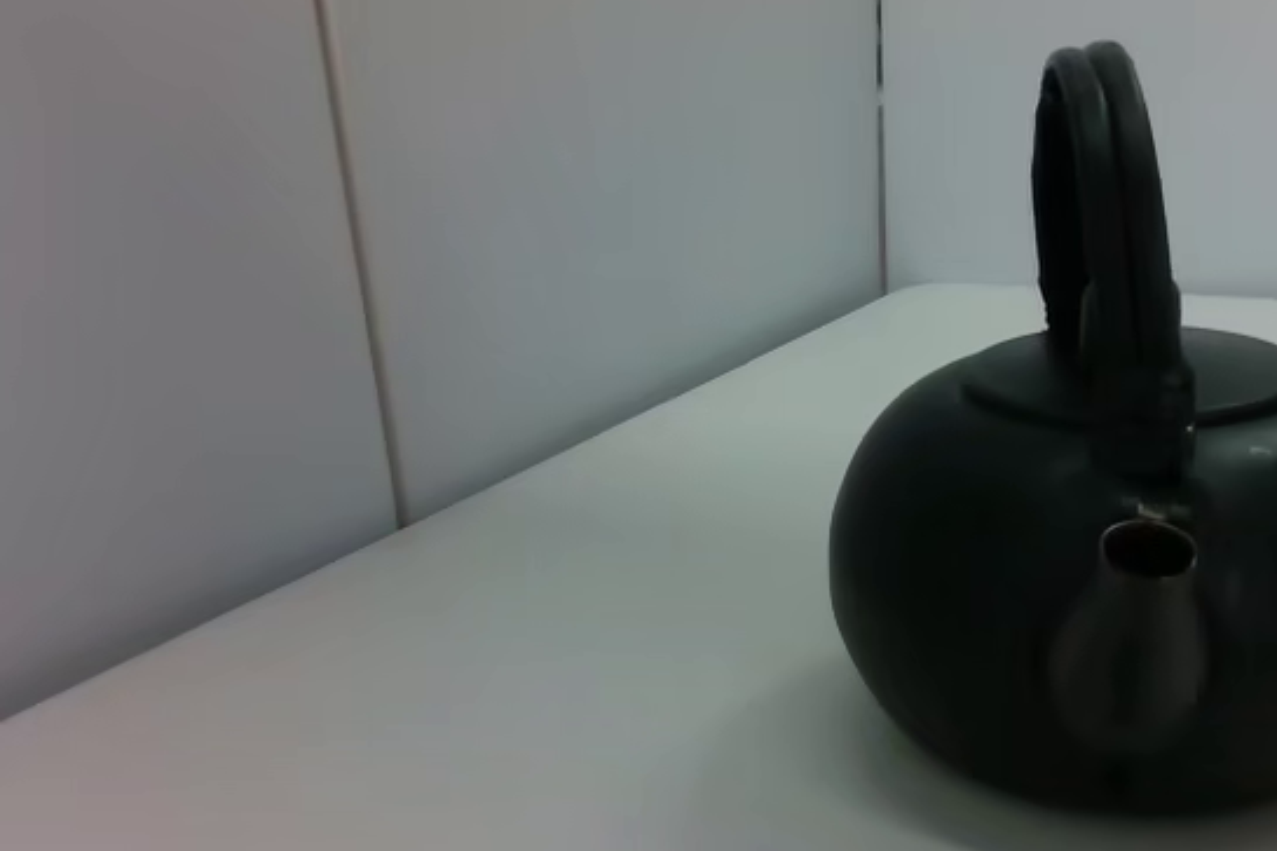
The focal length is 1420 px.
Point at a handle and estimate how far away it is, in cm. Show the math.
Location: (1102, 214)
Edges: (1070, 46), (1139, 477)
Apparent size = √((1139 − 1070)² + (477 − 46)²) = 436 px
Actual size ≈ 8.8 cm
Depth = focal length × actual size / apparent size = 1420 × 8.8 / 436 = 28.7 cm
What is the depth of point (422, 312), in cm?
50.6
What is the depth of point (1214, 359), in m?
0.30
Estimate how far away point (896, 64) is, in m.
0.77
